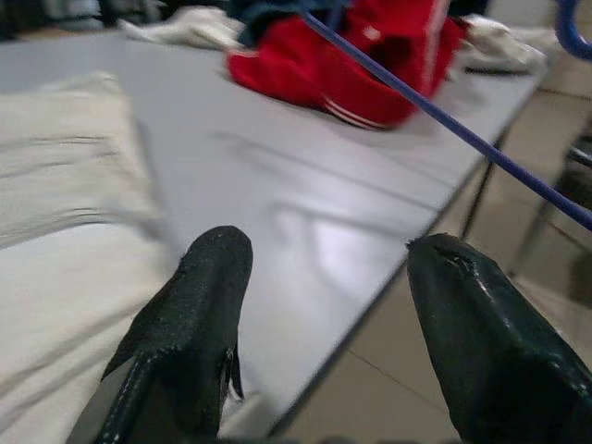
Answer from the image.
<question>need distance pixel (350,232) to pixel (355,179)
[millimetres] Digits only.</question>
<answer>64</answer>
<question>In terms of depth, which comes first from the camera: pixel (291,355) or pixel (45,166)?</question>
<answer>pixel (291,355)</answer>
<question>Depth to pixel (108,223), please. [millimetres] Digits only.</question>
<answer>196</answer>
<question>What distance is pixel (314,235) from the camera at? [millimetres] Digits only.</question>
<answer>230</answer>
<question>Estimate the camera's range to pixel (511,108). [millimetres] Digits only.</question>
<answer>452</answer>
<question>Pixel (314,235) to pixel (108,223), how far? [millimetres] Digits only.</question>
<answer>115</answer>
